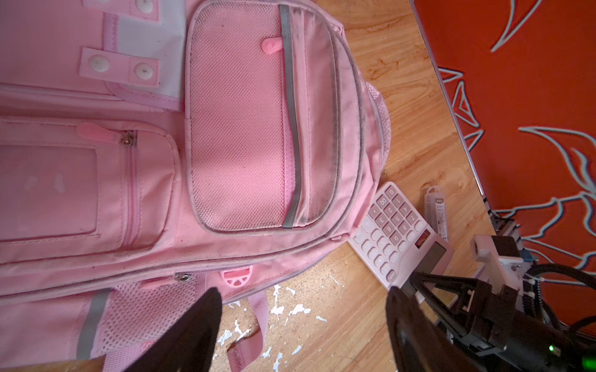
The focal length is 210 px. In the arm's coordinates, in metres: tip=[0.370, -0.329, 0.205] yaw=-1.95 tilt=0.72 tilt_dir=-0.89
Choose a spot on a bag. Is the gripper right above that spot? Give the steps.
Bag: pixel (195, 129)
Where the gripper would land: (254, 255)
Gap right in the picture ≈ -0.054 m
Gap up in the picture ≈ 0.105 m
Picture right, in the arm's axes = (cos(yaw), sin(yaw)) = (cos(-1.95), sin(-1.95)) = (-0.370, -0.929)
Picture up, in the arm's axes = (-sin(yaw), cos(yaw)) = (0.929, -0.370)
Move = gap right * picture right + gap up * picture up = -0.054 * (-0.370, -0.929) + 0.105 * (0.929, -0.370) = (0.118, 0.011) m
Goal = tip + move = (0.370, -0.329) + (0.118, 0.011) = (0.488, -0.318) m
Distance to move = sqrt(0.118^2 + 0.011^2) = 0.119 m
Lined up (within 0.02 m)? 0.119 >= 0.02, so no
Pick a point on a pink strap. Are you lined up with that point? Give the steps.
Pink strap: pixel (245, 350)
Where the gripper would land: (254, 255)
Gap right in the picture ≈ 0.007 m, ignoring height (the point only appears left of the landing spot because of the viewpoint)
Gap up in the picture ≈ -0.113 m
Picture right, in the arm's axes = (cos(yaw), sin(yaw)) = (cos(-1.95), sin(-1.95)) = (-0.370, -0.929)
Picture up, in the arm's axes = (-sin(yaw), cos(yaw)) = (0.929, -0.370)
Move = gap right * picture right + gap up * picture up = 0.007 * (-0.370, -0.929) + (-0.113) * (0.929, -0.370) = (-0.108, 0.035) m
Goal = tip + move = (0.370, -0.329) + (-0.108, 0.035) = (0.262, -0.294) m
Distance to move = sqrt((-0.108)^2 + 0.035^2) = 0.114 m
Lined up (within 0.02 m)? 0.114 >= 0.02, so no
